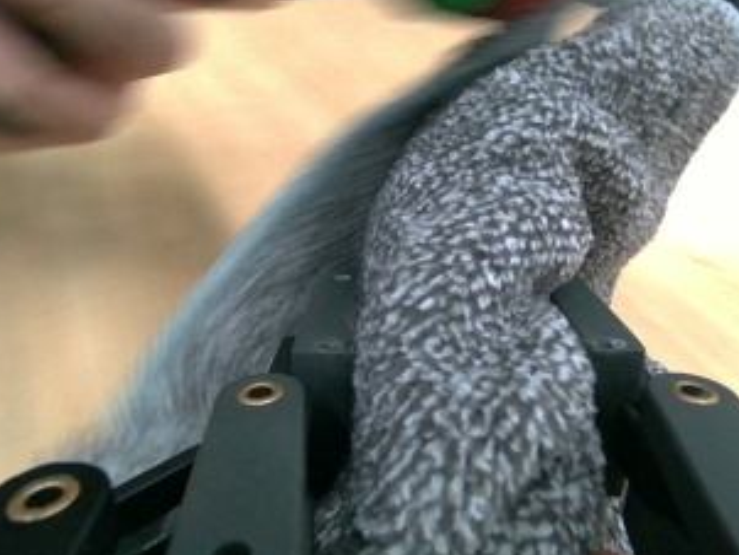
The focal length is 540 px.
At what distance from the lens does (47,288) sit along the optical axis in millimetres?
207

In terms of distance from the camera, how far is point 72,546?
0.052 metres

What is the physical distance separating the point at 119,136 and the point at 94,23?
15.0 cm

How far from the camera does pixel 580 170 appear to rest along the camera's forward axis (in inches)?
3.56

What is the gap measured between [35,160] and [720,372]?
317 millimetres

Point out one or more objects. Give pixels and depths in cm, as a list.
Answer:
- cloth [482,349]: 6.9 cm

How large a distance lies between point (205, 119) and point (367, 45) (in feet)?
0.506

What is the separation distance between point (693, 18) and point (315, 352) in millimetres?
96

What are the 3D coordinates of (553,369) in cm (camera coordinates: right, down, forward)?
(2.4, 1.2, 6.7)

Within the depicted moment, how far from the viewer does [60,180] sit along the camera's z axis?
0.252 meters

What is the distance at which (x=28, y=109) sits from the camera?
0.145 m

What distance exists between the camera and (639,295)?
0.756 feet

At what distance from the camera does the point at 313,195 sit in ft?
0.422

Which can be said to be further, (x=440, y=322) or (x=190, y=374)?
(x=190, y=374)

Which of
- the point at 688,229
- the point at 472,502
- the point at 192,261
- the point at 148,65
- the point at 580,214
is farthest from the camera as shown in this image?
the point at 688,229

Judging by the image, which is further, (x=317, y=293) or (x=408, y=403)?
(x=317, y=293)

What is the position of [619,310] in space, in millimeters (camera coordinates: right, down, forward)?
(108, 14, 223)

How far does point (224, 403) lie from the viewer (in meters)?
0.070
